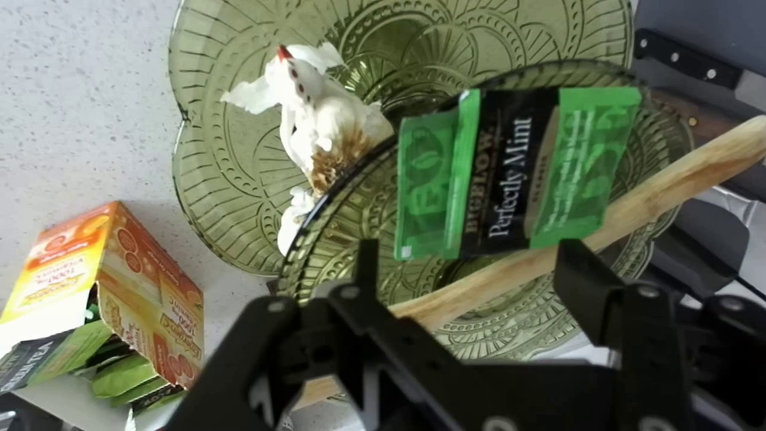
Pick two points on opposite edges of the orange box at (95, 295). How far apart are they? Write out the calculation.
Physical size ≈ 15.5 cm
Edge pixels: (9, 297), (201, 293)
Size in the image = √((201 − 9)² + (297 − 293)²) = 192 px
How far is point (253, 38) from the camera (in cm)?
22.7
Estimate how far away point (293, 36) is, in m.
0.232
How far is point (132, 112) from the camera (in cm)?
33.2
